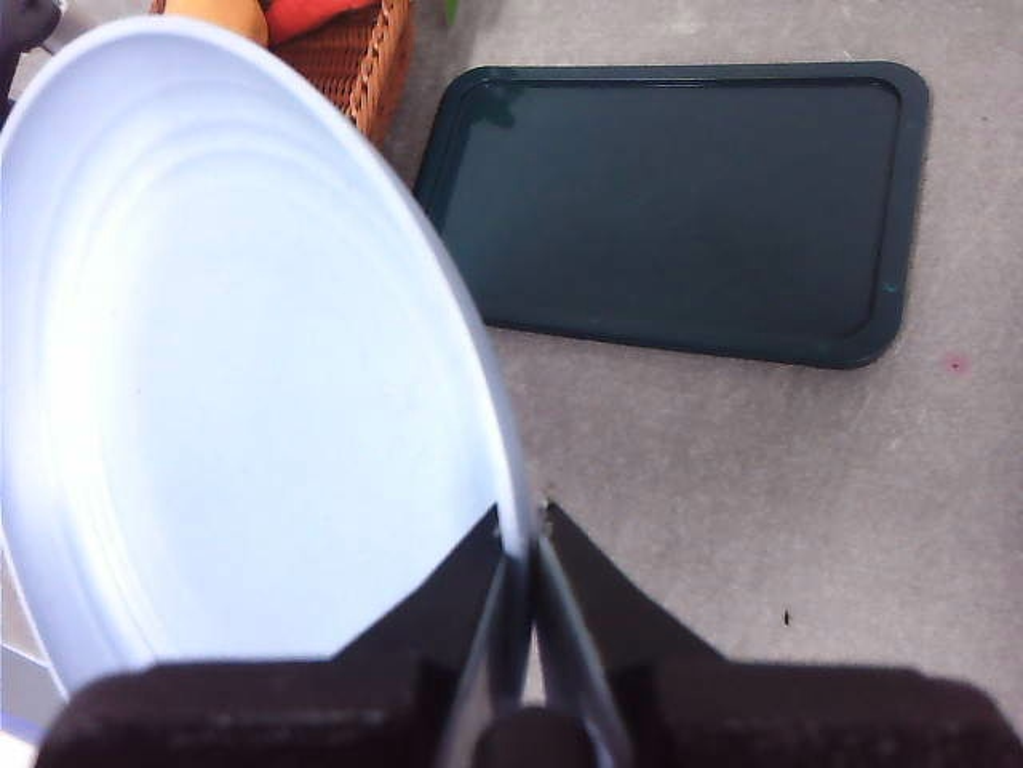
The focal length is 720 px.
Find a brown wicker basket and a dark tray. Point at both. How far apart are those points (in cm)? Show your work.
Brown wicker basket: at (374, 68), depth ≈ 39.7 cm
Dark tray: at (700, 208), depth ≈ 37.6 cm
Offset in the image plane ≈ 19.2 cm
Depth offset = 39.7 − 37.6 = 2.1 cm
Straight-line distance = √(offset in the image plane² + depth offset²) = √(19.2² + 2.1²) = 19.3 cm
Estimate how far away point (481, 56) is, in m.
0.459
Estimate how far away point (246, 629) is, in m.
0.195
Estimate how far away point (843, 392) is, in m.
0.331
